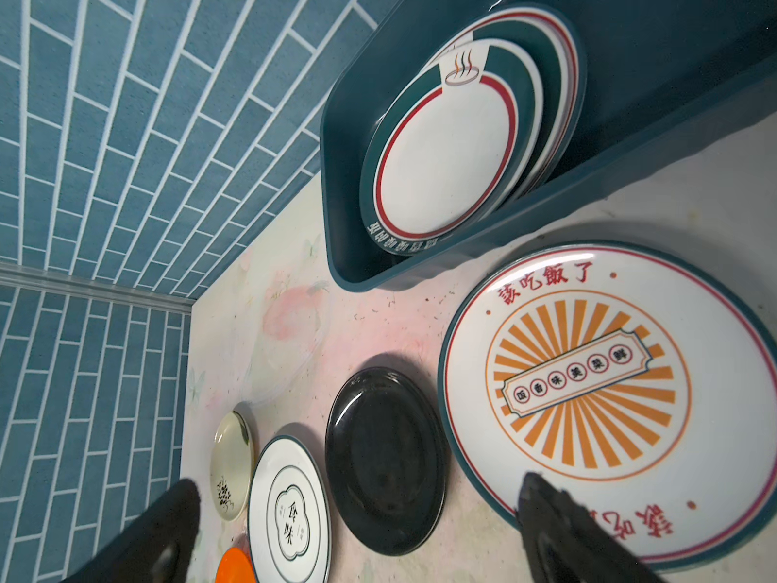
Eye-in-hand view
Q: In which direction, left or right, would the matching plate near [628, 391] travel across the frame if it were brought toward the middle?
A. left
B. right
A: A. left
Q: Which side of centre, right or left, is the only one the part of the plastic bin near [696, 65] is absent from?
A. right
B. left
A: B. left
